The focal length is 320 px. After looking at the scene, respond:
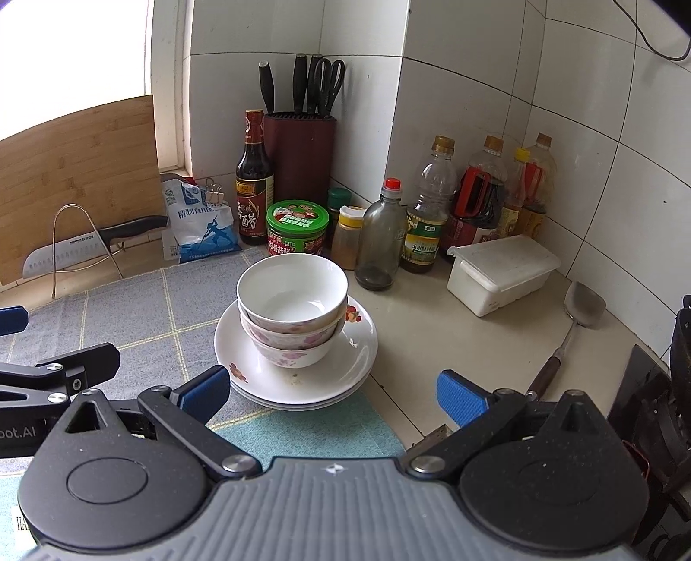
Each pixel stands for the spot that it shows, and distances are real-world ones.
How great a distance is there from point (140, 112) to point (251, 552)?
60.8 centimetres

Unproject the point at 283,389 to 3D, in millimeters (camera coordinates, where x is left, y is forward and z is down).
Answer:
(54, 328, 99)

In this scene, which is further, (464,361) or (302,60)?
(302,60)

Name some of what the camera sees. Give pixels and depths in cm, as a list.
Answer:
- wooden handle (548,371): 36.8 cm
- beige stone counter (432,337): 43.8 cm
- white lidded plastic box (501,272): 45.1 cm

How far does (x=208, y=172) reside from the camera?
564mm

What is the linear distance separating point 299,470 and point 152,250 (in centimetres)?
61.1

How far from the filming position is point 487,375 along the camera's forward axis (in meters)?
0.39

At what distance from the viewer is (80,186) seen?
0.39 metres

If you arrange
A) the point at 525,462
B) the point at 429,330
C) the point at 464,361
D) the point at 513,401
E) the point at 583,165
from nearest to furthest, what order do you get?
the point at 525,462 < the point at 513,401 < the point at 464,361 < the point at 429,330 < the point at 583,165

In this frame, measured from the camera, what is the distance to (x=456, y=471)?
0.06 meters

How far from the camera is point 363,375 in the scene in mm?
320

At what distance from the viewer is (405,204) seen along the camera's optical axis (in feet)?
1.70

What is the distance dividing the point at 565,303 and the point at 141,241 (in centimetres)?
85.5

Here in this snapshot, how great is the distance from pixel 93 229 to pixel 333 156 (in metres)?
0.46

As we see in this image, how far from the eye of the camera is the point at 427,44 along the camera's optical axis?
35.6cm

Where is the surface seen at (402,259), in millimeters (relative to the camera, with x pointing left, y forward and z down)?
(-120, 552, -62)

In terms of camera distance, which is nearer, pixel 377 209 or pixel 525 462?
pixel 525 462

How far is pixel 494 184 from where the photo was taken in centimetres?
49.6
